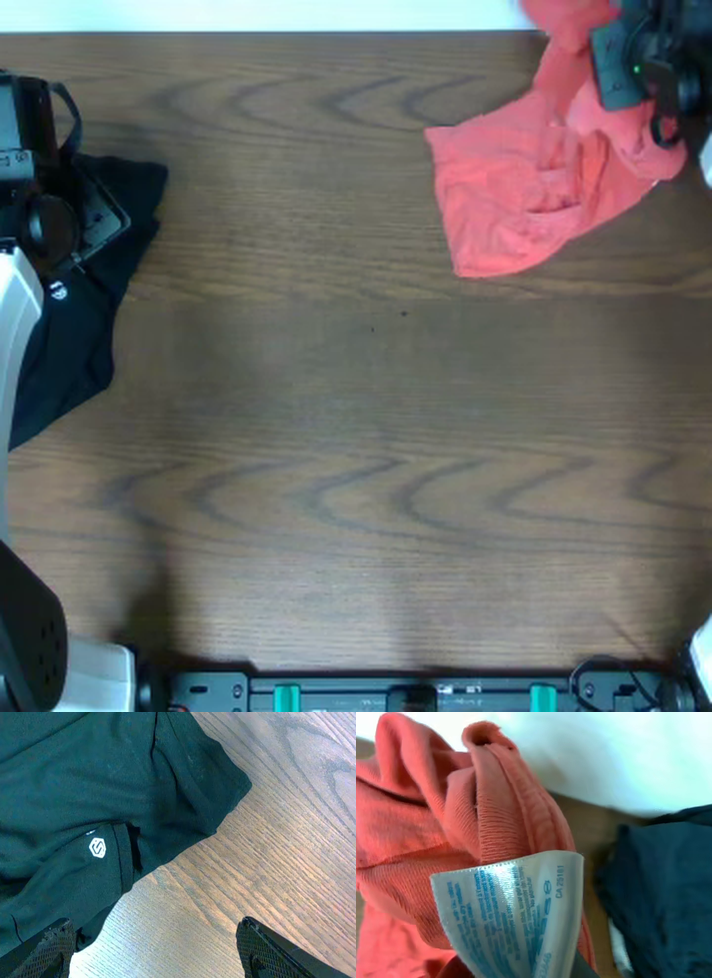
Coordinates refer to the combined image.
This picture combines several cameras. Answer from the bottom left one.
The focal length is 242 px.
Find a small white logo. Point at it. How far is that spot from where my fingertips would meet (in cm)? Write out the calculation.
Where the fingertips would meet: pixel (154, 930), depth ≈ 9.5 cm
Small white logo: pixel (96, 848), depth ≈ 23.1 cm
Ahead = object depth − fingertip depth = 23.1 − 9.5 = 13.6 cm
Right of the fingertips ≈ -5.7 cm
Down from the fingertips ≈ -3.1 cm
Distance = √(ahead² + right² + down²) = √(13.6² + (-5.7)² + (-3.1)²) = 15.1 cm
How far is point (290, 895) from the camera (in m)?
0.293
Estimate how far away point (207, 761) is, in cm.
27.4
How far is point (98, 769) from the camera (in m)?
0.264
